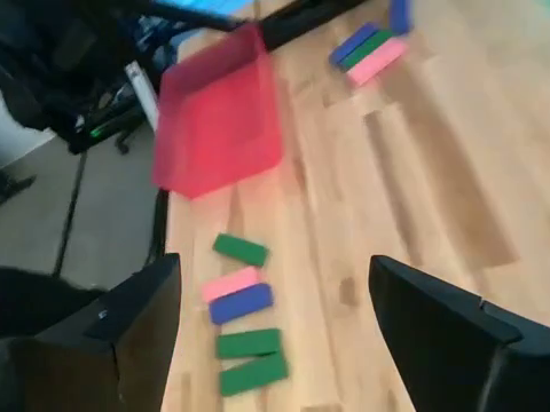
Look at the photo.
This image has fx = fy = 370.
> Is the small blue block located at [251, 299] leftward or rightward of the gripper?
left
> What is the depth gap between the gripper fingertips and the small blue block located at [251, 299], along the approach direction only?
about 26.5 centimeters
> Operator here: in the gripper camera, should I jog up or down to aim at the green block located at [264, 371]?
down
> Teleop check — nudging the hand 50 centimeters forward, would it still be short of the green block located at [264, 371]?
nope
